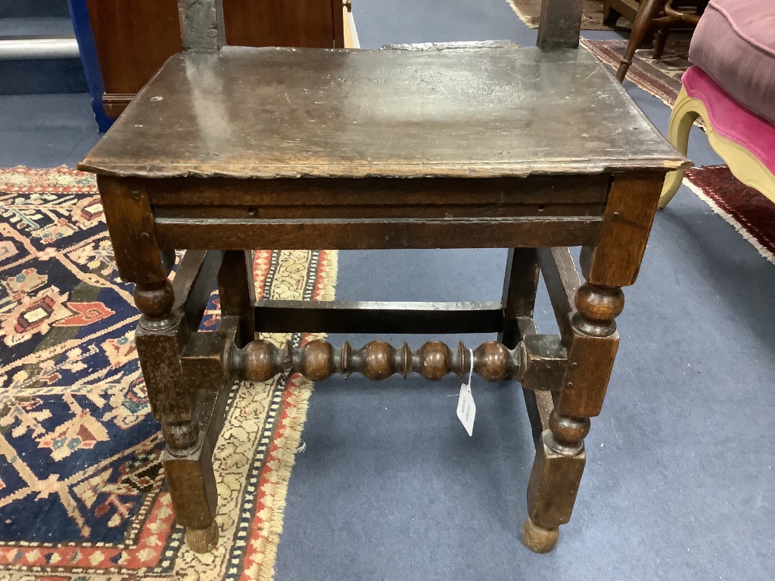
To grasp the turned leg at (590, 354), the gripper must open about 4.1 centimeters.
The estimated length of the white paper tag is 9.0 centimeters.
In reality, the white paper tag is 2.0 centimeters wide.
A straight line from the white paper tag at (466, 402) to the turned leg at (590, 354) would be 19.2 centimeters long.
Of the white paper tag and the turned leg at (590, 354), the camera is closer to the turned leg.
